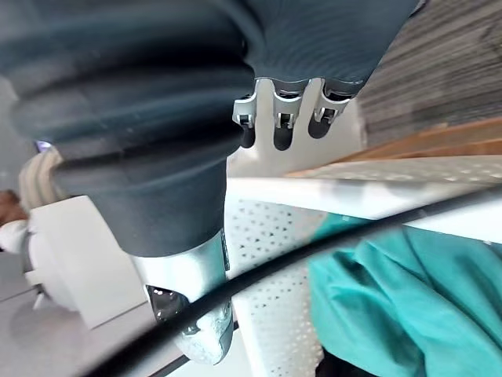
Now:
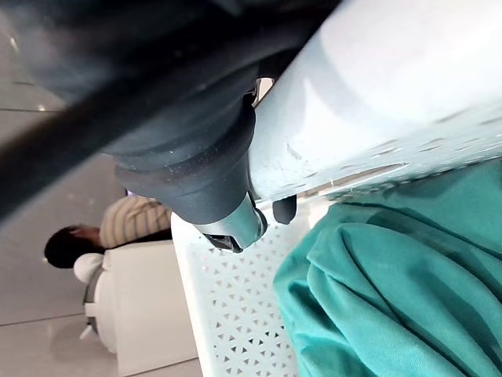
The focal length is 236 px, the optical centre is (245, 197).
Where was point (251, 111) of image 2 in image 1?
on the gripper
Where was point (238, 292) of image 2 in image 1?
hidden
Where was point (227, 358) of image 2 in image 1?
hidden
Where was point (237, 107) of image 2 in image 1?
on the gripper
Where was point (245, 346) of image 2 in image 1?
hidden
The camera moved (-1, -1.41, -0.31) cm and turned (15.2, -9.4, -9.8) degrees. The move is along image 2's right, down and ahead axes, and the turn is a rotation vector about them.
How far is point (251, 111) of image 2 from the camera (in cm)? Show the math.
In image 1: it moves with the camera, so can't triangulate
Depth by eye ≈ 6.7 cm
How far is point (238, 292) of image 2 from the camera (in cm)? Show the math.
In image 1: hidden, so can't triangulate
Depth by eye ≈ 20.4 cm
